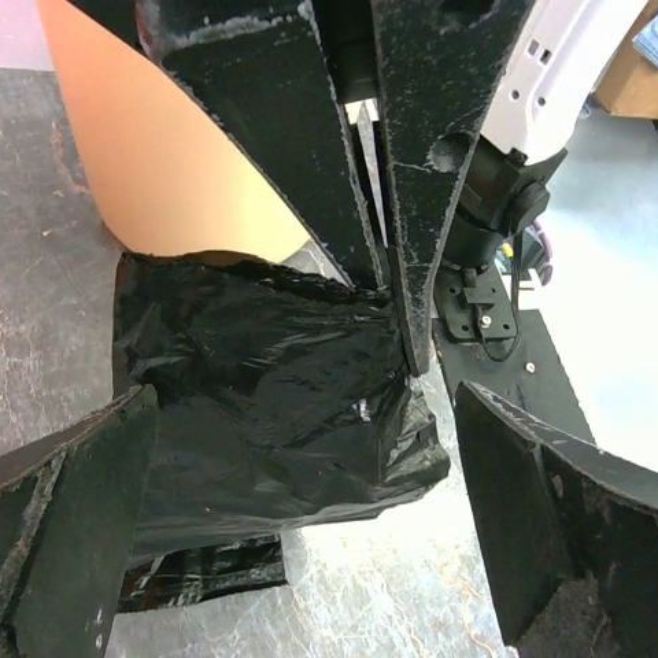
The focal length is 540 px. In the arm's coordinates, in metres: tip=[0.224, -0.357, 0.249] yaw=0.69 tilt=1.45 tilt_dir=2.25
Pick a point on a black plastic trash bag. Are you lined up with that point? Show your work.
Black plastic trash bag: at (296, 425)
Going straight down, the gripper lands at: (305, 401)
Gap right in the image ≈ -0.001 m
Gap up in the image ≈ -0.003 m
Image right, in the arm's axes = (cos(yaw), sin(yaw)) = (cos(0.69), sin(0.69)) = (0.771, 0.637)
Image up, in the arm's axes = (-sin(yaw), cos(yaw)) = (-0.637, 0.771)
Move = gap right × image right + gap up × image up = -0.001 × (0.771, 0.637) + (-0.003) × (-0.637, 0.771) = (0.001, -0.003) m
Target = tip + move = (0.224, -0.357) + (0.001, -0.003) = (0.225, -0.360) m
Distance to move = √(0.001² + (-0.003)²) = 0.003 m
Lined up (within 0.02 m)? 0.003 < 0.02, so yes
